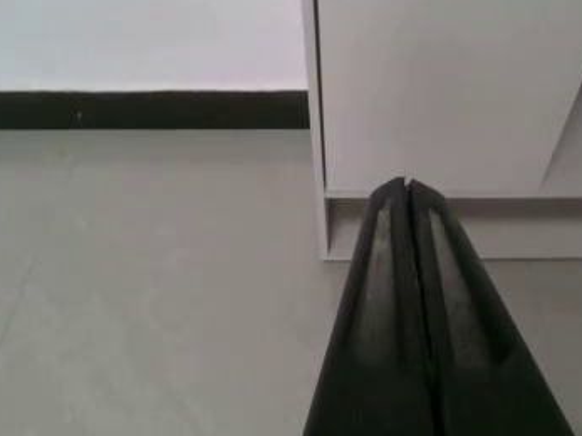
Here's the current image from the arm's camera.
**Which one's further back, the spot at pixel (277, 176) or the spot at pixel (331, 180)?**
The spot at pixel (277, 176) is the farther one.

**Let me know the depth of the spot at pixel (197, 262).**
It's 0.650 m away.

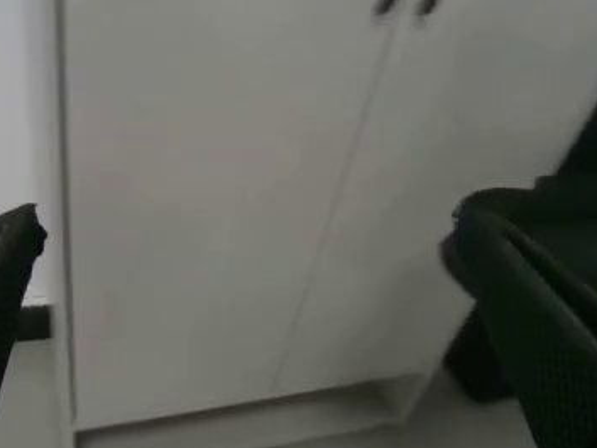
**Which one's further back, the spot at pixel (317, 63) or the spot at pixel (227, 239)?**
The spot at pixel (227, 239) is the farther one.

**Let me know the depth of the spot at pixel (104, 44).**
It's 0.298 m away.

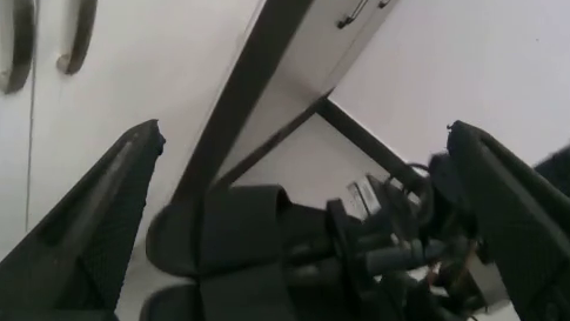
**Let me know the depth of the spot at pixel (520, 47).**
It's 1.120 m away.

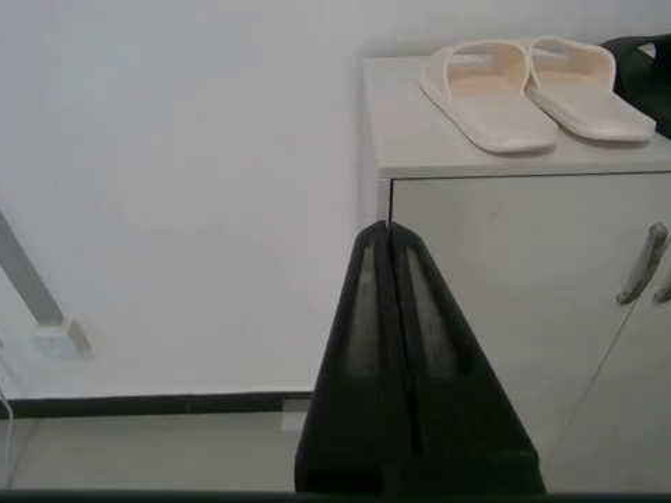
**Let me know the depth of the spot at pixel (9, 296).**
It's 0.694 m away.

